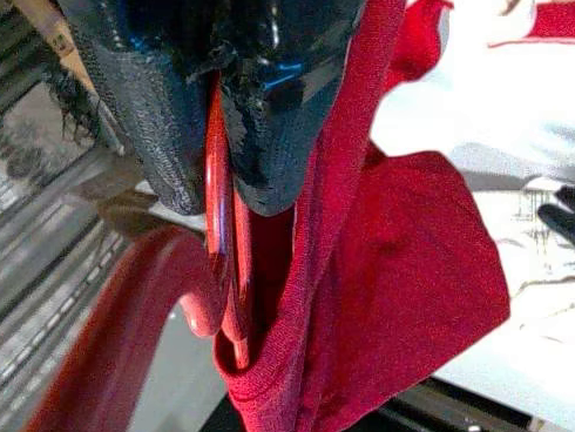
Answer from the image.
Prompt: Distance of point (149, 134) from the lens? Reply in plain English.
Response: The camera is separated from point (149, 134) by 6.6 cm.

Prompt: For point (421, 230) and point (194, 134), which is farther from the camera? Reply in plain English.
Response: Checking point (421, 230) against point (194, 134), the farther from the camera turns out to be point (421, 230).

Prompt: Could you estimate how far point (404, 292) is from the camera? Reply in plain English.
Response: The camera is separated from point (404, 292) by 29.4 cm.

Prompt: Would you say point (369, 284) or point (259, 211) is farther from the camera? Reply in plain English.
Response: Comparing point (259, 211) and point (369, 284), the more distant object is point (369, 284).

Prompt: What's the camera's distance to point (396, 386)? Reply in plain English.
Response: Measured from the camera, point (396, 386) is 27.2 cm away.

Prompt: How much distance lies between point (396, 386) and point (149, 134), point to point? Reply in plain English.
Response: distance from point (396, 386) to point (149, 134) is roughly 24.7 cm

